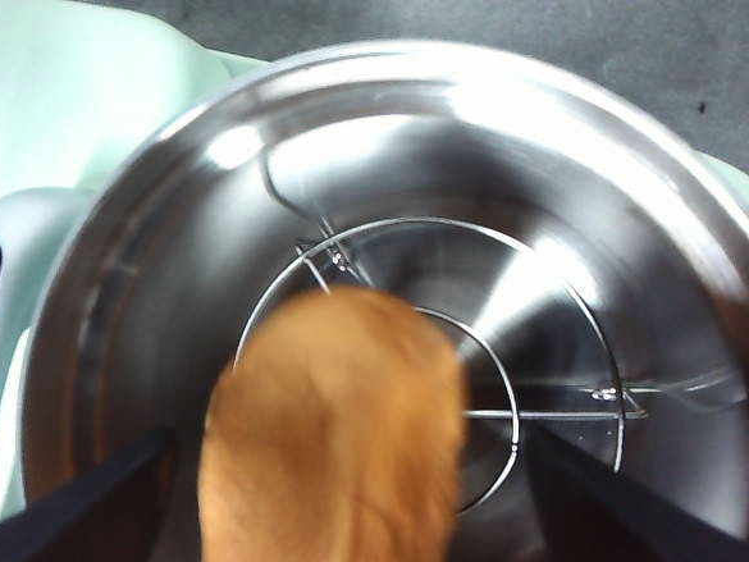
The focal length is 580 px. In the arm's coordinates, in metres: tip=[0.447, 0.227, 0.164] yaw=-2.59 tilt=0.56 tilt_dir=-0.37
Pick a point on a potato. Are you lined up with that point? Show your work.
Potato: pixel (328, 455)
Spot straight below the gripper: (354, 444)
Offset right in the image ≈ 0.000 m
Offset up in the image ≈ 0.000 m
Image right, in the arm's axes = (cos(yaw), sin(yaw)) = (cos(-2.59), sin(-2.59)) = (-0.852, -0.524)
Image up, in the arm's axes = (-sin(yaw), cos(yaw)) = (0.524, -0.852)
Move = offset right · image right + offset up · image up = 0.000 · (-0.852, -0.524) + 0.000 · (0.524, -0.852) = (0.000, 0.000) m
Target = tip + move = (0.447, 0.227) + (0.000, 0.000) = (0.447, 0.227) m
Distance to move = √(0.000² + 0.000²) = 0.000 m
Lined up (within 0.02 m)? 0.000 < 0.02, so yes
